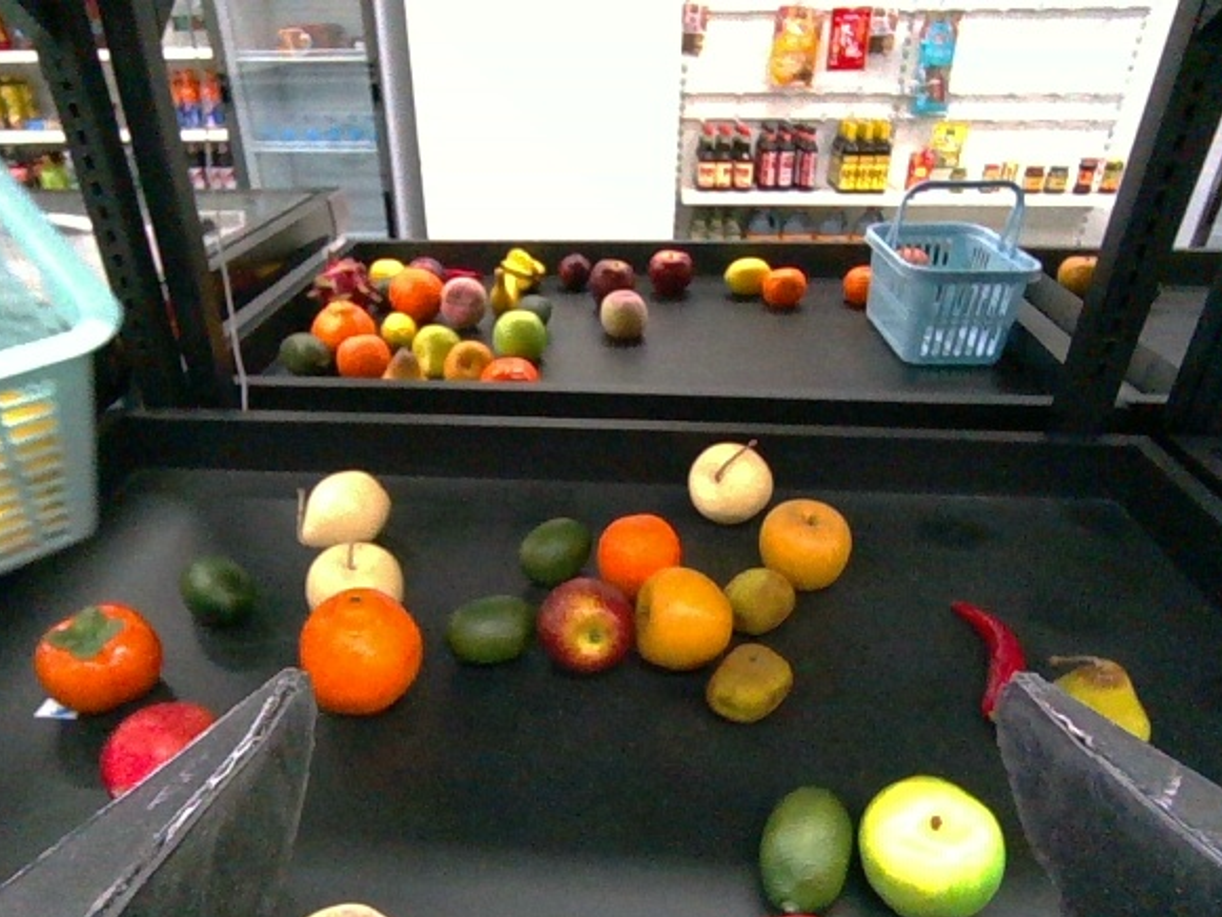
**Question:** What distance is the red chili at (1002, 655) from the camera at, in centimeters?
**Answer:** approx. 71.0 centimeters

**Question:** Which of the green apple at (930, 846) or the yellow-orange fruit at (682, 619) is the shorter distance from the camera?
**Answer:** the green apple

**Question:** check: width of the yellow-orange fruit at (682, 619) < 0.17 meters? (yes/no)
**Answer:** yes

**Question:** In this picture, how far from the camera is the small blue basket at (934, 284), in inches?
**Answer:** approx. 53.5 inches

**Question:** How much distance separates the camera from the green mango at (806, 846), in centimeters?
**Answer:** approx. 52.0 centimeters

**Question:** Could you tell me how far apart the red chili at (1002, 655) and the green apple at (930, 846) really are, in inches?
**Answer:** approx. 10.5 inches

